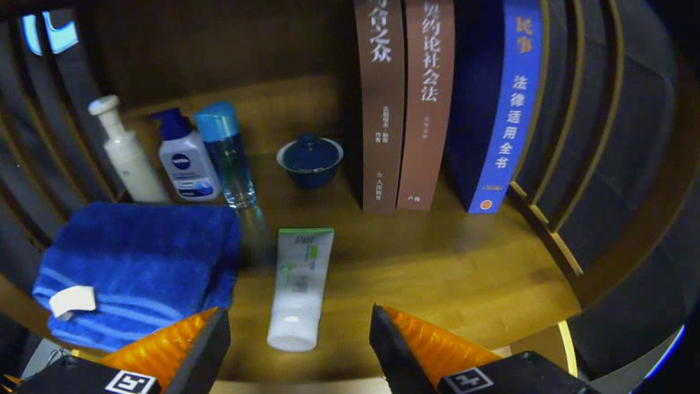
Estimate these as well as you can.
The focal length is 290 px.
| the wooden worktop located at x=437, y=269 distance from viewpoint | 10.3 inches. |
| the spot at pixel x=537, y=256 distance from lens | 10.3 inches. |
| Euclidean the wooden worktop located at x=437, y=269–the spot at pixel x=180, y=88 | 16.3 inches. |
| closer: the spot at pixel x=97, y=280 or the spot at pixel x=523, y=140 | The spot at pixel x=97, y=280. |
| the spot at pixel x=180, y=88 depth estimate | 13.2 inches. |
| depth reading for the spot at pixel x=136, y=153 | 10.4 inches. |
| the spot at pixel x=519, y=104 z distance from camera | 8.2 inches. |
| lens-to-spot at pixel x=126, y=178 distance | 10.6 inches. |
